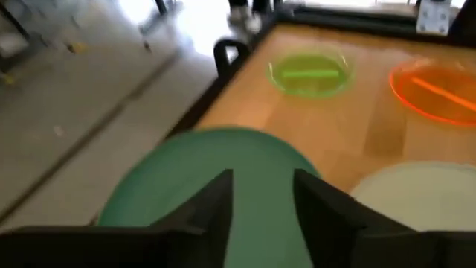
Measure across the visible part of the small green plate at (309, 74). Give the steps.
Actual size ~ 14.0 cm
Opposite edges: (268, 74), (349, 74)
Apparent size = 349 - 268 = 81 px
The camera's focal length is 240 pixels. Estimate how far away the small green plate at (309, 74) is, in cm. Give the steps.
Depth = focal length * actual size / apparent size = 240 * 14.0 / 81 = 41.5 cm
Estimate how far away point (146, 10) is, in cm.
266.1
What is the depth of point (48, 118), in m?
1.686
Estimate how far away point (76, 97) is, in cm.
181.2
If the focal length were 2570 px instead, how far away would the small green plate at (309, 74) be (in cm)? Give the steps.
Depth = focal length * actual size / apparent size = 2570 * 14.0 / 81 = 444.2 cm
